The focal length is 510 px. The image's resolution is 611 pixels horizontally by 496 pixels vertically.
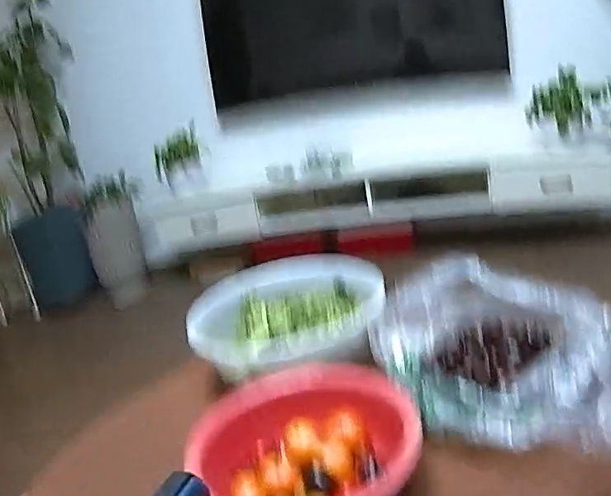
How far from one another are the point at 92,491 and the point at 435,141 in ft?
6.696

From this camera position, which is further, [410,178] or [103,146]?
[103,146]

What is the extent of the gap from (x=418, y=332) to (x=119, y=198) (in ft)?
6.941

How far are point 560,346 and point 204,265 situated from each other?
2171 millimetres

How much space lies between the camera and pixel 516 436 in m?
0.336

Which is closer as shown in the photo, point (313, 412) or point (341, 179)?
point (313, 412)

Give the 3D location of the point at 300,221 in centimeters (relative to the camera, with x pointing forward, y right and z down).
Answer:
(223.2, -2.4, -11.4)

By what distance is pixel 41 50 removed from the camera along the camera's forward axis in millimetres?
2416

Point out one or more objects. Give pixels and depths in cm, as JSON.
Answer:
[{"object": "red bowl", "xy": [303, 450], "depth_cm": 39.4}]

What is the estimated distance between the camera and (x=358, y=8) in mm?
2062

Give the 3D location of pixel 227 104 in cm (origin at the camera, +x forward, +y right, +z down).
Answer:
(230.6, -38.2, -67.3)

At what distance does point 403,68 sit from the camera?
2.108m

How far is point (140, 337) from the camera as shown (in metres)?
2.004

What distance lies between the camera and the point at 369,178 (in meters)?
2.072

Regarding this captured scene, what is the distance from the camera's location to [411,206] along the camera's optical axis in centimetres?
206.9

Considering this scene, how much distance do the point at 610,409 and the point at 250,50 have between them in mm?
2231

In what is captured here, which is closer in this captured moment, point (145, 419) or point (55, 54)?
point (145, 419)

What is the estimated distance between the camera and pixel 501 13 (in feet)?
6.287
